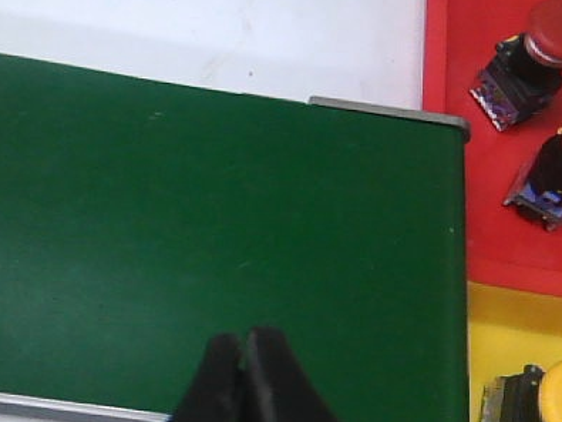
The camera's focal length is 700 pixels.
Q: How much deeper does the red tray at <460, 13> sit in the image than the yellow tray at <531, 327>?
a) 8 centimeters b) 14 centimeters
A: a)
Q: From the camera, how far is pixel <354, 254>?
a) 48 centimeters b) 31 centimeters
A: b)
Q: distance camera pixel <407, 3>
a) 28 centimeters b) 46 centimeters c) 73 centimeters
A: b)
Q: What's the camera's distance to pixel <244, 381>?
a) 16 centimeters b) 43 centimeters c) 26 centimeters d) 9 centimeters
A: d)
